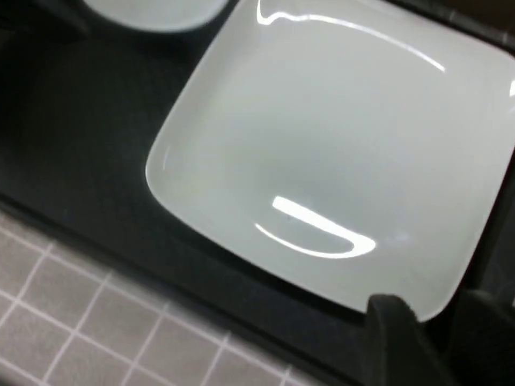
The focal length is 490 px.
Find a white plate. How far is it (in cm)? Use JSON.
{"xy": [334, 146], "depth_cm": 37.1}
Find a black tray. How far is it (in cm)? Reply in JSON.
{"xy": [52, 125], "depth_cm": 37.4}
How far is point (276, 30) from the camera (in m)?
0.39
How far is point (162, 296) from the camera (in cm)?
34.5
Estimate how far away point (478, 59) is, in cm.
37.8
